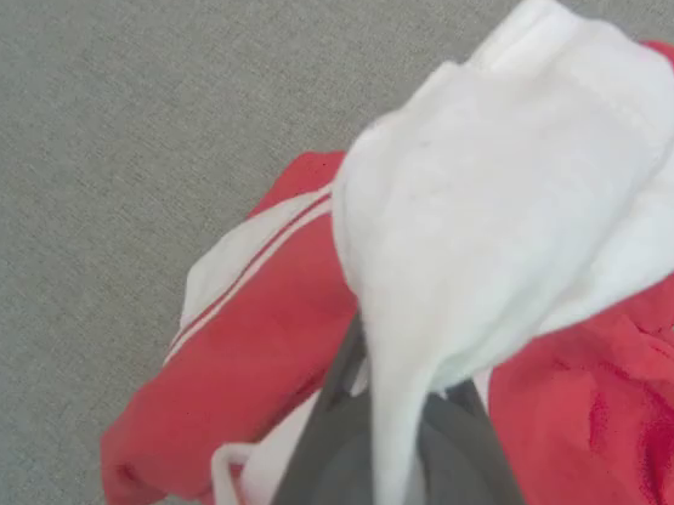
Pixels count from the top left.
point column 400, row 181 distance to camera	0.092 m
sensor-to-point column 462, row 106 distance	0.100 m
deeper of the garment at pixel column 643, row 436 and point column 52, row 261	point column 52, row 261
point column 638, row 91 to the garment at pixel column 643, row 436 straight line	0.131 m
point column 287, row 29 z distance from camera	0.292 m
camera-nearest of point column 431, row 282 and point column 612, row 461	point column 431, row 282
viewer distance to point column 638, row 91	0.100 m
